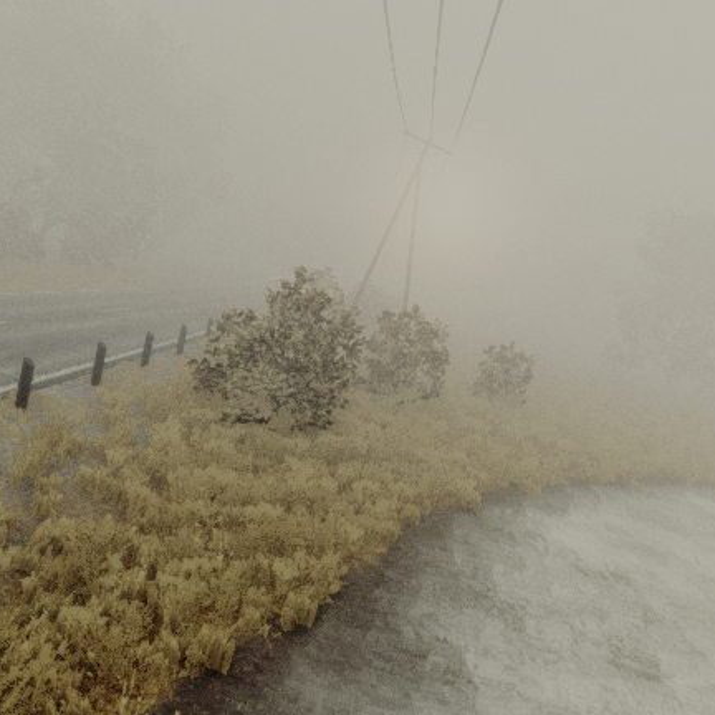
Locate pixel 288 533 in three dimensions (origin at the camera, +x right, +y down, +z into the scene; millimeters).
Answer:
(-950, 2578, 8239)

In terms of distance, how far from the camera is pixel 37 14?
33220mm

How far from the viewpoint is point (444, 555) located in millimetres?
9201

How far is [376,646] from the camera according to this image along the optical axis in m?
6.78

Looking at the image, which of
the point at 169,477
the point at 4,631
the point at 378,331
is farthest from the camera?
the point at 378,331

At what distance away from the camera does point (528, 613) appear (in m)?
8.07

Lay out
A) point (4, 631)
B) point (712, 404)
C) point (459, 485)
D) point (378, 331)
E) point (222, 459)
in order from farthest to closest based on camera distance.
point (712, 404) → point (378, 331) → point (459, 485) → point (222, 459) → point (4, 631)

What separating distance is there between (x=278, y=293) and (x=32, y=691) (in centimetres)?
861

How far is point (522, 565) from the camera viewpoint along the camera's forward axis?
9445 mm

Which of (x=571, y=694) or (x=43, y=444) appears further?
(x=43, y=444)

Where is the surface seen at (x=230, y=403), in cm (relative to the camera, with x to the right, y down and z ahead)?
(-298, 107, 1353)

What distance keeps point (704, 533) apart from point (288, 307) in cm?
1171

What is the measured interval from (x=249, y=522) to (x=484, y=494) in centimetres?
581

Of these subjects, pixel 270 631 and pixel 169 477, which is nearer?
pixel 270 631

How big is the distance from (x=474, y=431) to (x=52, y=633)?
12.9 meters

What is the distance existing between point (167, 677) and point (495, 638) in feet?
13.6

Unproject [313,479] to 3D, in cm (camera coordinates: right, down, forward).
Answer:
(-77, 231, 1059)

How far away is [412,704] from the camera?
6.03 meters

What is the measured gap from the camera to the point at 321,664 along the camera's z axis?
20.8 ft

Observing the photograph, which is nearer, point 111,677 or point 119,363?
point 111,677
